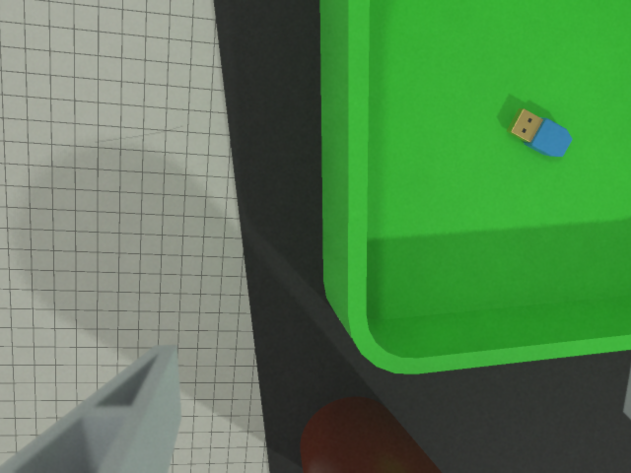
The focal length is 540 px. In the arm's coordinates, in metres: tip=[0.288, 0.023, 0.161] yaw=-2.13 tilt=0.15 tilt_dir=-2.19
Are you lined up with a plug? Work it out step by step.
Plug: at (539, 133)
Going straight down, the gripper lands at: (281, 211)
Offset right in the picture ≈ 0.122 m
Offset up in the picture ≈ 0.035 m
Picture right, in the arm's axes = (cos(yaw), sin(yaw)) = (cos(-2.13), sin(-2.13)) = (-0.531, -0.848)
Picture up, in the arm's axes = (-sin(yaw), cos(yaw)) = (0.848, -0.531)
Move = offset right × picture right + offset up × picture up = 0.122 × (-0.531, -0.848) + 0.035 × (0.848, -0.531) = (-0.035, -0.122) m
Target = tip + move = (0.288, 0.023) + (-0.035, -0.122) = (0.253, -0.099) m
Length of the move = √((-0.035)² + (-0.122)²) = 0.127 m
Lined up (within 0.02 m)? 0.127 ≥ 0.02, so no
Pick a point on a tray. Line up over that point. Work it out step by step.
Tray: at (498, 205)
Going straight down, the gripper lands at: (281, 211)
Offset right in the picture ≈ 0.109 m
Offset up in the picture ≈ -0.001 m
Picture right, in the arm's axes = (cos(yaw), sin(yaw)) = (cos(-2.13), sin(-2.13)) = (-0.531, -0.848)
Picture up, in the arm's axes = (-sin(yaw), cos(yaw)) = (0.848, -0.531)
Move = offset right × picture right + offset up × picture up = 0.109 × (-0.531, -0.848) + (-0.001) × (0.848, -0.531) = (-0.059, -0.092) m
Target = tip + move = (0.288, 0.023) + (-0.059, -0.092) = (0.229, -0.069) m
Length of the move = √((-0.059)² + (-0.092)²) = 0.109 m
Lined up already (within 0.02 m)? 0.109 ≥ 0.02, so no
